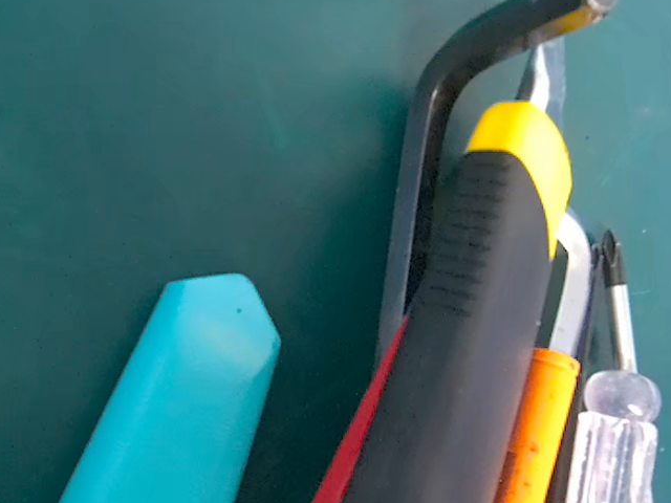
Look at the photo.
Question: Camera distance of the point at (230, 163)? Use a full sentence.
Answer: The estimated depth of the point at (230, 163) from the camera is 12.4 centimetres.

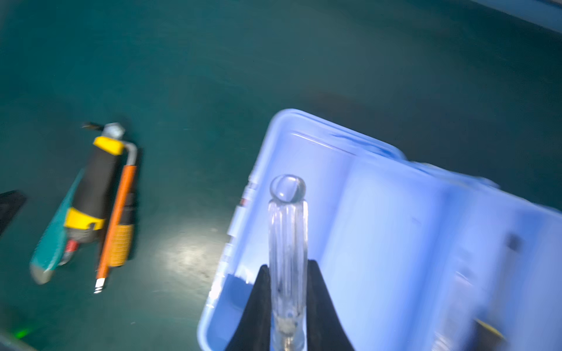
Question: Camera distance of the point at (110, 269)? Use a full sentence.
Answer: The estimated depth of the point at (110, 269) from the camera is 29.5 centimetres.

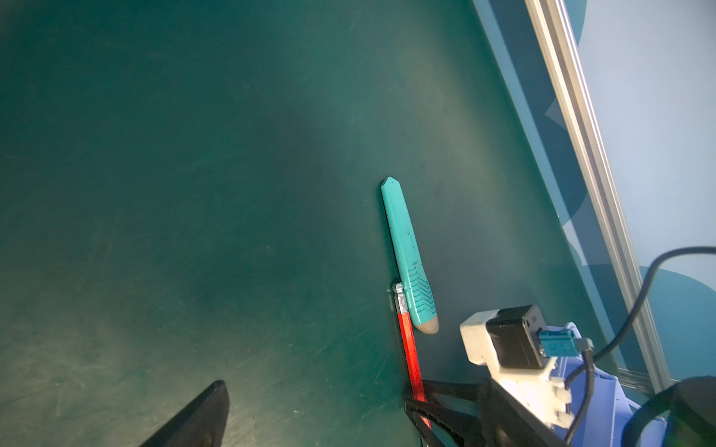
Question: Camera distance of the point at (245, 247)? Use a full sentence.
Answer: The estimated depth of the point at (245, 247) from the camera is 17.5 centimetres.

